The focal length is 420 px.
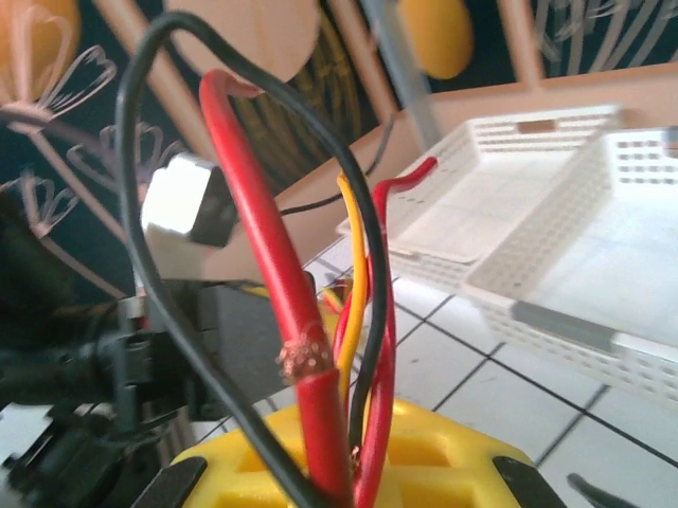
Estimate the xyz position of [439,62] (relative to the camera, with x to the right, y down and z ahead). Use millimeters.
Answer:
(189, -369, 785)

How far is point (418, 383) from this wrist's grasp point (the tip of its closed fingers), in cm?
36.3

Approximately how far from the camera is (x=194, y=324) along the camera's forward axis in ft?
0.627

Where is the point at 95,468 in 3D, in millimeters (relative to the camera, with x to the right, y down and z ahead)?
(-226, 196, 386)

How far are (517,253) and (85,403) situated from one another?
0.396 m

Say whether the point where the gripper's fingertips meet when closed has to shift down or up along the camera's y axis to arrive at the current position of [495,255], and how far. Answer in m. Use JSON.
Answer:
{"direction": "up", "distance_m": 0.037}

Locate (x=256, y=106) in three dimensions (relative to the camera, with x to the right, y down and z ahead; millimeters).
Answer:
(-143, -265, 727)

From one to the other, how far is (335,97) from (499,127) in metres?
0.306

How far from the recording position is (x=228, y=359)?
0.614ft

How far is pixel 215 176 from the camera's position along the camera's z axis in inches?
8.25

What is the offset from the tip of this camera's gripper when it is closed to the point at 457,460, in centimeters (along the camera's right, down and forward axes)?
(1.6, -0.3, -2.9)

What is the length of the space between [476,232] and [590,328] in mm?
309

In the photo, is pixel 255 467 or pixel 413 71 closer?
pixel 255 467

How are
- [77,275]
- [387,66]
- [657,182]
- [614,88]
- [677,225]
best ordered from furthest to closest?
[387,66] → [77,275] → [614,88] → [657,182] → [677,225]

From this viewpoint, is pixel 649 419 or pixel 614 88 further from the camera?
pixel 614 88

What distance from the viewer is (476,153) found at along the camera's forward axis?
2.446ft

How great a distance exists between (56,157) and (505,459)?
71.4cm

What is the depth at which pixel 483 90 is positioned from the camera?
0.741 m

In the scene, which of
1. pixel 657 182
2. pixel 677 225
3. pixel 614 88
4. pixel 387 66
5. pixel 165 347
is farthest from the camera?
pixel 387 66

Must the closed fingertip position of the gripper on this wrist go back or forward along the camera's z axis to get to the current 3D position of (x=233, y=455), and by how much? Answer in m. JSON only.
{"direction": "back", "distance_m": 0.028}

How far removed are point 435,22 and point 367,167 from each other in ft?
0.939

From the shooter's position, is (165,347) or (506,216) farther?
(506,216)

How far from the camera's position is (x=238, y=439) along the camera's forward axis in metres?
0.070

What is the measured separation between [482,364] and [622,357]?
0.138 m

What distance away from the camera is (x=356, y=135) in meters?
0.836

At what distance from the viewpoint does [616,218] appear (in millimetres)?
486

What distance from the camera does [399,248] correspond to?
51.4 cm
